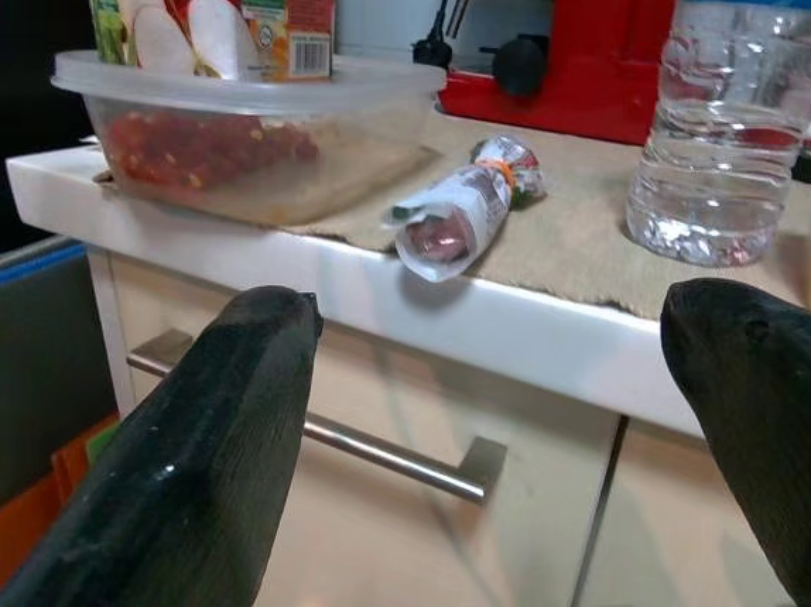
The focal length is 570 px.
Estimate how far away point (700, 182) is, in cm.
21.5
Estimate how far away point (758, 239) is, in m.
0.220
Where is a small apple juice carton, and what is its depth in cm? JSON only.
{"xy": [218, 3], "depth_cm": 20.4}
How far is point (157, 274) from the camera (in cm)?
28.4
